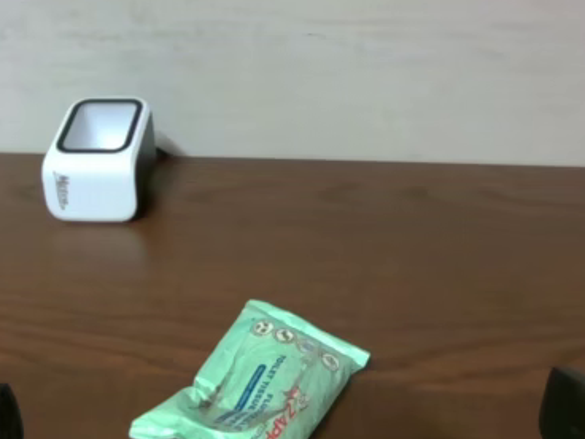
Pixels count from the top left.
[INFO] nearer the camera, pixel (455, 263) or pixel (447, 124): pixel (455, 263)
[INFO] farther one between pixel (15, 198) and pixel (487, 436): pixel (15, 198)
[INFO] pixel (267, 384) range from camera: 27 cm
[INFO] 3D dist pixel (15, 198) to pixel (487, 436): 49 cm
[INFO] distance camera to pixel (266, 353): 29 cm
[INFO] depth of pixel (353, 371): 32 cm
